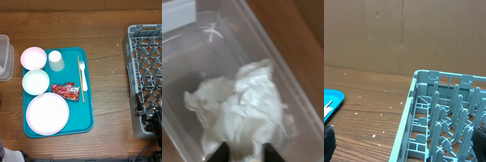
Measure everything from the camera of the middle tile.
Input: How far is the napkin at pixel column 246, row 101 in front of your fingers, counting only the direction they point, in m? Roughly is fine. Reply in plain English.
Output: Moving straight along its axis, the tool tip reaches the level of the napkin at pixel column 246, row 101 after 0.03 m.
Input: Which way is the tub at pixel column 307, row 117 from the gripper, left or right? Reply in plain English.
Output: Compared with the jaws, the tub at pixel column 307, row 117 is off to the right.
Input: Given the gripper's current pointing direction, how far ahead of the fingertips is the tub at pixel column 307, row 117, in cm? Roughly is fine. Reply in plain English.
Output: Along the gripper's pointing direction, the tub at pixel column 307, row 117 lies ahead of the fingertips by 14 cm.
